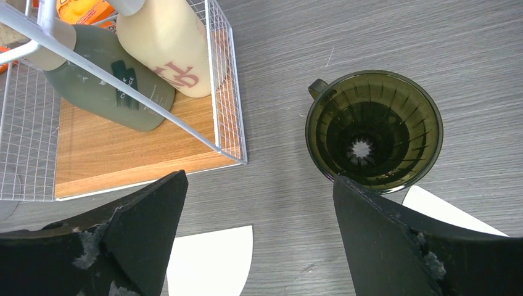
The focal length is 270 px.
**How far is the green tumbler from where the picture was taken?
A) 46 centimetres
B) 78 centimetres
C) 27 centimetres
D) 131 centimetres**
C

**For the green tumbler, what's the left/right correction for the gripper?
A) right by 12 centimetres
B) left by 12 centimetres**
A

